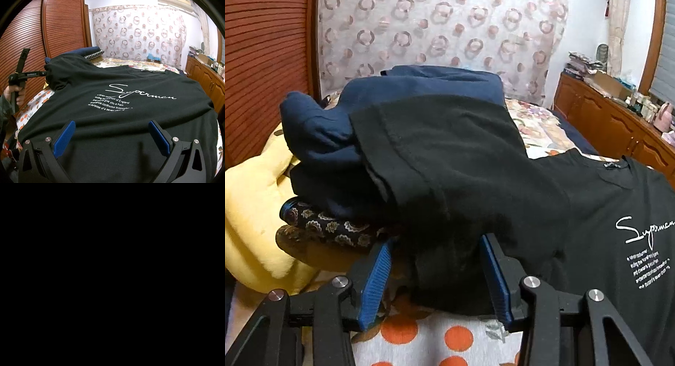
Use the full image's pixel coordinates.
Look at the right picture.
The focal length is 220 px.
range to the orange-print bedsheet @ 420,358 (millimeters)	115
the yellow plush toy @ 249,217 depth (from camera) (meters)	0.208
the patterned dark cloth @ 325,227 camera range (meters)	0.118
